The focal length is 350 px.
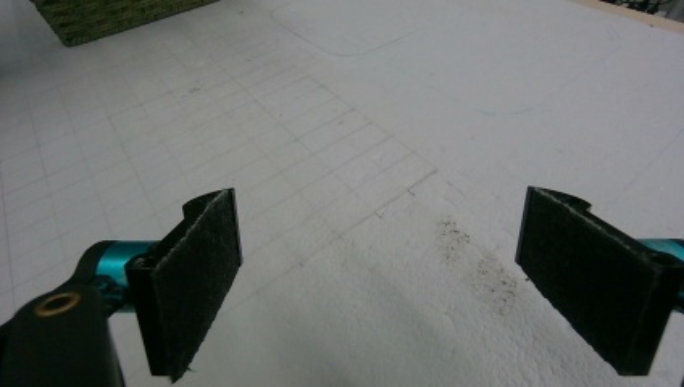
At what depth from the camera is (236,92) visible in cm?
27.2

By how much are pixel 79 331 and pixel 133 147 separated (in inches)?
8.70

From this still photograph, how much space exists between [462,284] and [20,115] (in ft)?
1.125

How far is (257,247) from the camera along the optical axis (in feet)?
0.583

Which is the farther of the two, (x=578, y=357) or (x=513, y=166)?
(x=513, y=166)

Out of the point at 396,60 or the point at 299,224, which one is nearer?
the point at 299,224

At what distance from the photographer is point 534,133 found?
0.219 m

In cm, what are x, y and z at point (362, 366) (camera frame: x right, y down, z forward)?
(0.8, 6.9, 13.8)

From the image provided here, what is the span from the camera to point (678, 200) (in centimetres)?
17.9

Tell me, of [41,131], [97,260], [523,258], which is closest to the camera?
[97,260]

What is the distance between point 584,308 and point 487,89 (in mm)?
209

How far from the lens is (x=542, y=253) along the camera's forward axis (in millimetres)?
90

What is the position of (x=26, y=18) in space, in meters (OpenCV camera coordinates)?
(-0.363, -0.202, 0.404)

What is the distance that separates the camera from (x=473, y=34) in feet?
1.006

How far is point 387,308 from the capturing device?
152 mm

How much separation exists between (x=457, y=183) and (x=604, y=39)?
214 mm

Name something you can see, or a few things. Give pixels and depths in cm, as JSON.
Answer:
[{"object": "basket", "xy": [105, 18], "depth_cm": 34.8}]

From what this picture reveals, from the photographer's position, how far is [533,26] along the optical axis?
309mm
